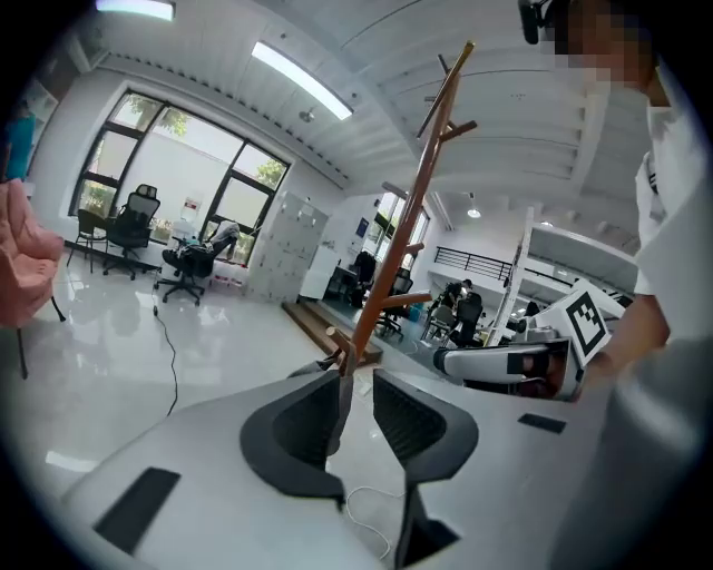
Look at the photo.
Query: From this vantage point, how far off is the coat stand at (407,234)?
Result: 0.3 metres
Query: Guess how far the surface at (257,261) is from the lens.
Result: 2.5 metres
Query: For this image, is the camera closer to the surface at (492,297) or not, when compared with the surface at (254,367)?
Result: no
